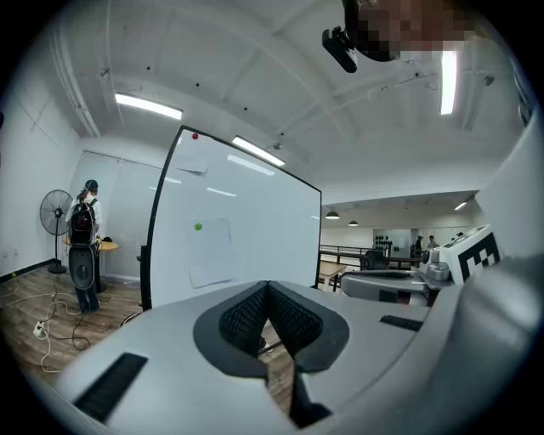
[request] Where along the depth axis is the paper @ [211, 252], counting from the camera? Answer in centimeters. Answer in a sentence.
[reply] Measured from the camera, the paper @ [211, 252] is 53.3 centimeters away.
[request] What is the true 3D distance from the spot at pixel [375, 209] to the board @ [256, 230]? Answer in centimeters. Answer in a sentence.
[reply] The straight-line distance between the spot at pixel [375, 209] and the board @ [256, 230] is 591.2 centimeters.
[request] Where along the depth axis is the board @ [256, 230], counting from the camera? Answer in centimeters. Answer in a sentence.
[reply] Along the camera's viewing axis, the board @ [256, 230] is 69.8 centimeters out.
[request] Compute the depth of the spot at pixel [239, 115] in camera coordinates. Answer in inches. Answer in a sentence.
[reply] The spot at pixel [239, 115] sits 93.3 inches from the camera.
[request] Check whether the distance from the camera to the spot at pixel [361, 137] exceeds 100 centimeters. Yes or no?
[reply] Yes.
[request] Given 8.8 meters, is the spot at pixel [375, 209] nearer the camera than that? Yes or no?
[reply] Yes.
